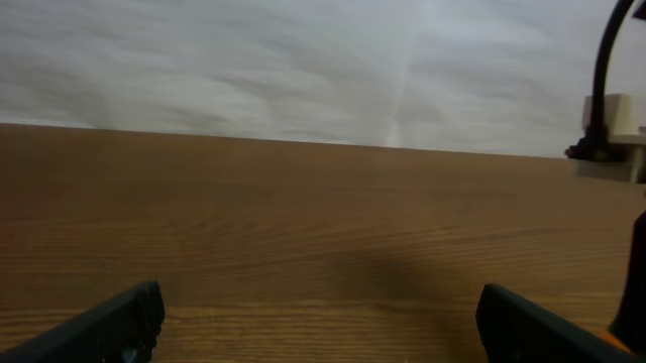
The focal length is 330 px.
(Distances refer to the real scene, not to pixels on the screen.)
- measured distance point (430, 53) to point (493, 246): 36.3 centimetres
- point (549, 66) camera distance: 63.0 centimetres
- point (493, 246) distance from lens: 41.6 centimetres
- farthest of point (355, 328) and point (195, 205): point (195, 205)
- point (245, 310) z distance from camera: 29.2 centimetres
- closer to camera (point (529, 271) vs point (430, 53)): point (529, 271)
